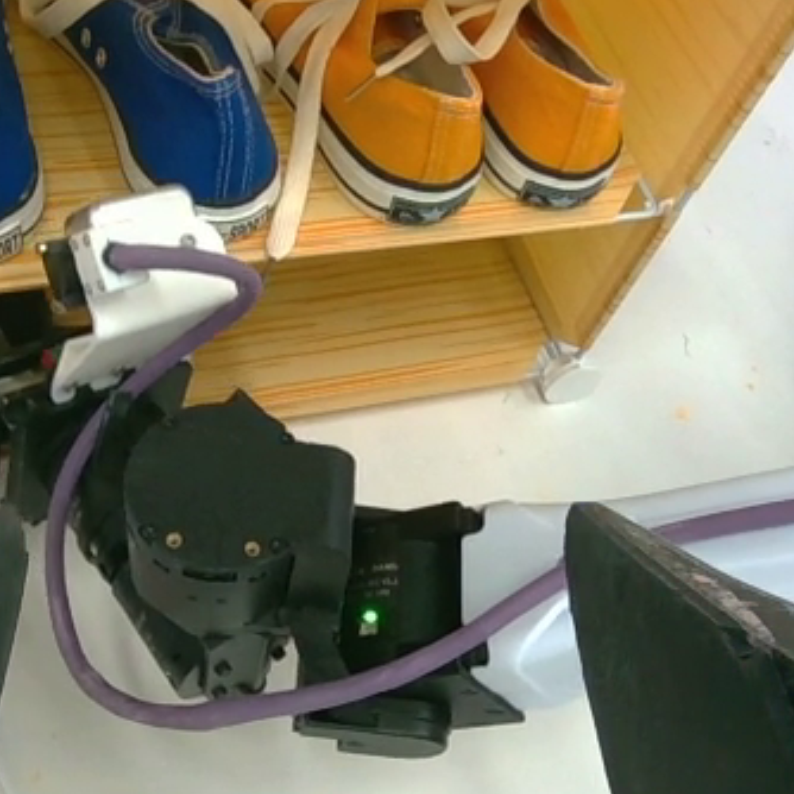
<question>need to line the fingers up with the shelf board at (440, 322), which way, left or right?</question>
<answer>right</answer>
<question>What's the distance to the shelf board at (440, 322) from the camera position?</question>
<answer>56.1 cm</answer>
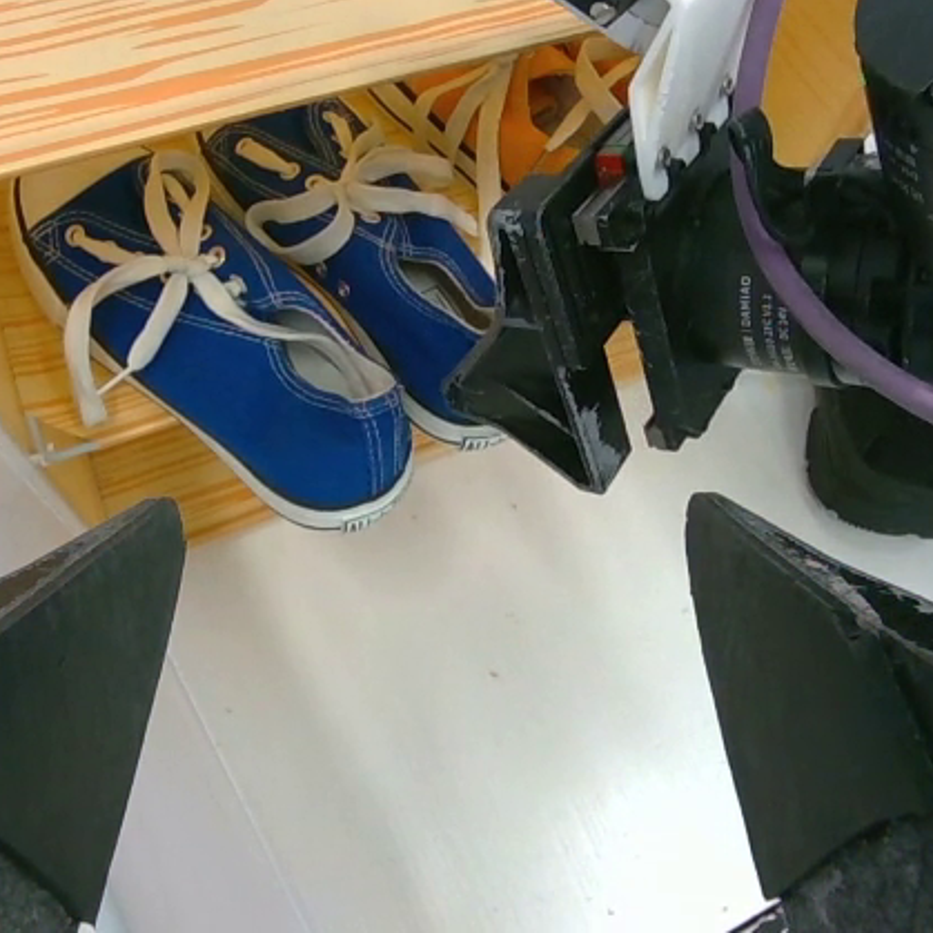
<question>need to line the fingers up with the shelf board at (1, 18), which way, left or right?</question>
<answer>left</answer>
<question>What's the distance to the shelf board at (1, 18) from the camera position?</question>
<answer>25.1 cm</answer>
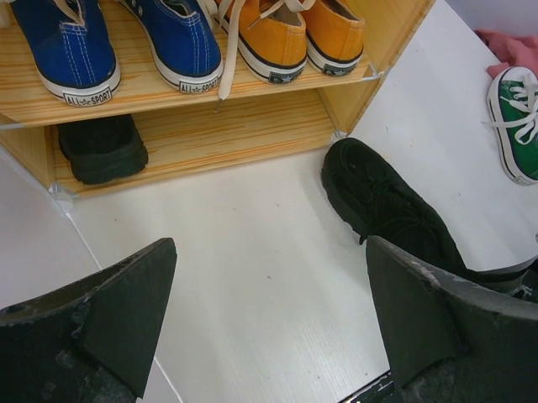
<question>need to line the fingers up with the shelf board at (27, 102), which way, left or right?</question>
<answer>left</answer>
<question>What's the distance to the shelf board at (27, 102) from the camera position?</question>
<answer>28.9 cm</answer>
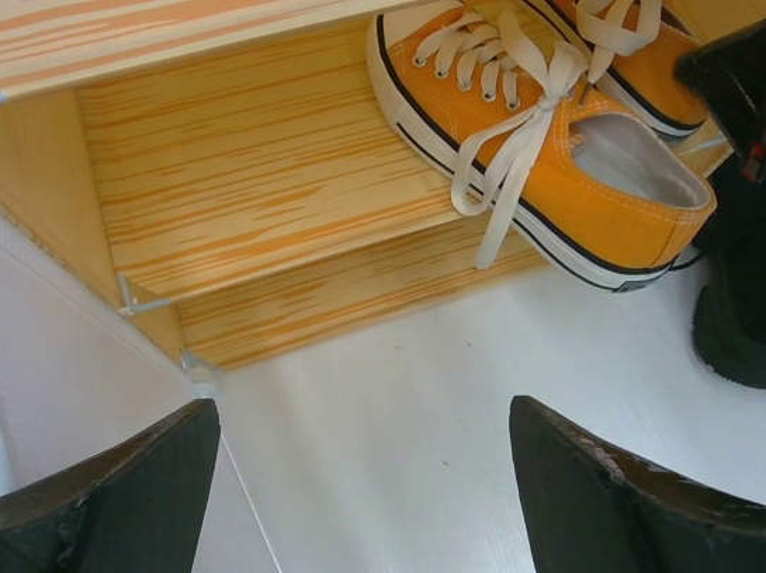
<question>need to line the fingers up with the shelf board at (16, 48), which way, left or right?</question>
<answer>left</answer>
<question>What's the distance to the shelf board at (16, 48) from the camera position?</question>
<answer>15.7 cm</answer>
